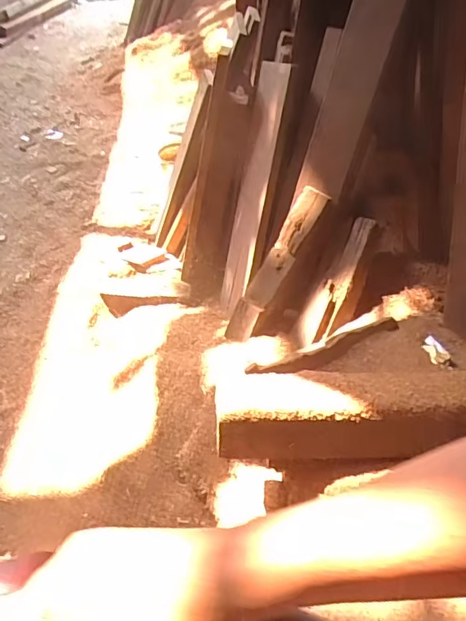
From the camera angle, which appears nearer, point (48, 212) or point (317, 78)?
point (317, 78)

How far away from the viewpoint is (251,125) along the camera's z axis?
1342 mm

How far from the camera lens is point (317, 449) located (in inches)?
27.86

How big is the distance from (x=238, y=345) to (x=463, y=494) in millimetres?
941

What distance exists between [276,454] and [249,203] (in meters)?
0.854

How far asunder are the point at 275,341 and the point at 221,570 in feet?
3.089

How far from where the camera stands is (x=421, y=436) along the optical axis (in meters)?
0.722

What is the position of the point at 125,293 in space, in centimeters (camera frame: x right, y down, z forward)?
(-36.9, -6.0, 166.1)

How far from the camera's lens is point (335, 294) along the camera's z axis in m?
1.118

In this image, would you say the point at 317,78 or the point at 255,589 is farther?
the point at 317,78

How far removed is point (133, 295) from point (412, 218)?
922 millimetres

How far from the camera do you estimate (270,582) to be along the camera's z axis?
9.16 inches

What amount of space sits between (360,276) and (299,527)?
0.934 m

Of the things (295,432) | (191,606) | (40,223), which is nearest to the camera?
(191,606)

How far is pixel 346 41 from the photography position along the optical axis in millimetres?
1112

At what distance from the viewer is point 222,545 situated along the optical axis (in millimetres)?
245

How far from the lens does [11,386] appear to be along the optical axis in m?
1.472

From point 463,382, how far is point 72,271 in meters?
1.505

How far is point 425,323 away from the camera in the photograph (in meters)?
1.025

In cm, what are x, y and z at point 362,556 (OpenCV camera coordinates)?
(6.5, 12.3, 24.1)

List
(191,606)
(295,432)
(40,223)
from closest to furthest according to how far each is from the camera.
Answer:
(191,606)
(295,432)
(40,223)

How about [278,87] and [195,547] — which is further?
[278,87]

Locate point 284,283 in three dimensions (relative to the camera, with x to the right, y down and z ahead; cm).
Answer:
(12.4, -6.6, 117.1)
